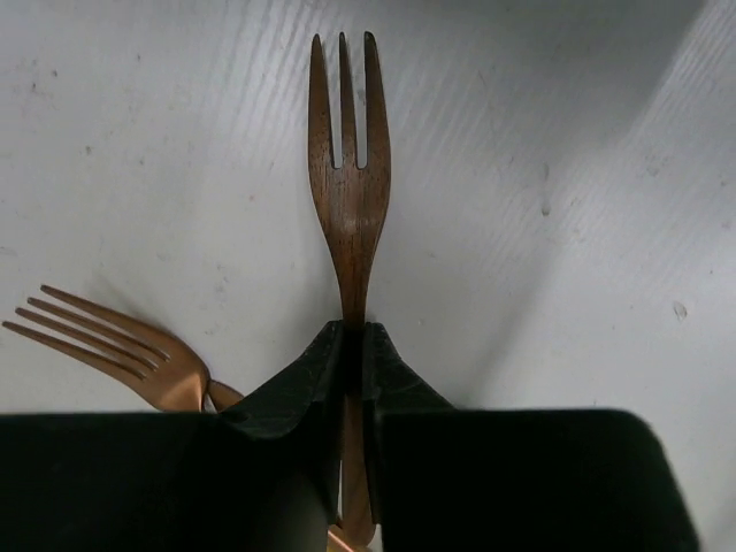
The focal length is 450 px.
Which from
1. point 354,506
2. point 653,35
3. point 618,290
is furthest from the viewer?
point 354,506

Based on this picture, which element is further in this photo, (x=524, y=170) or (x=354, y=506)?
(x=354, y=506)

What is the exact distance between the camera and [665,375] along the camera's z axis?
158 mm

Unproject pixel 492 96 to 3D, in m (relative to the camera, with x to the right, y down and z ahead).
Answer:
(0.034, -0.052, 0.126)

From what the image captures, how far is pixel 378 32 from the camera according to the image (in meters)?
0.120

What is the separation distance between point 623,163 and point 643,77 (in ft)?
0.077

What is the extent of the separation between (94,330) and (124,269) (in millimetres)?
25

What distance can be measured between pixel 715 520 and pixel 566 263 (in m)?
0.134

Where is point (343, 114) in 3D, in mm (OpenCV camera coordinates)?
(-8, -47, 125)

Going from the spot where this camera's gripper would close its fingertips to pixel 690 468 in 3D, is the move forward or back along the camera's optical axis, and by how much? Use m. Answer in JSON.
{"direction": "forward", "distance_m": 0.022}

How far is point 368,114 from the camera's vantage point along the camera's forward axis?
0.126 metres

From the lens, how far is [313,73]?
122mm

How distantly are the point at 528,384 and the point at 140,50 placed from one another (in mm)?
159

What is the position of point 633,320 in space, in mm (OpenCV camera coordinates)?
(88, 13, 150)

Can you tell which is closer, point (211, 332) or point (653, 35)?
point (653, 35)

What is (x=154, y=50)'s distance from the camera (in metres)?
0.121

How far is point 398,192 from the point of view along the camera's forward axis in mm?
135

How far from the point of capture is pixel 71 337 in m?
0.150

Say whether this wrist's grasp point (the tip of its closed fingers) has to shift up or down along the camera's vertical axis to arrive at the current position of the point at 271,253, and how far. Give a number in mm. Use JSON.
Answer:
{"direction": "up", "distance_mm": 25}

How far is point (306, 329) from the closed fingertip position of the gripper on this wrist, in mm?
16

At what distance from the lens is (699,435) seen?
0.167 metres

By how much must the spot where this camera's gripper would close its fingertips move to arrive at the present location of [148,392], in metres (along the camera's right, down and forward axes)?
(-0.072, 0.022, 0.006)

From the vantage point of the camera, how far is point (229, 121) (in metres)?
0.128

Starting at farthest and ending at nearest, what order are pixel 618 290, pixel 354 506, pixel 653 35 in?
pixel 354 506, pixel 618 290, pixel 653 35

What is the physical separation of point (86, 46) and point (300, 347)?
10.6 centimetres

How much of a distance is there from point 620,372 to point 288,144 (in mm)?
135

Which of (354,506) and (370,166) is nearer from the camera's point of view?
(370,166)
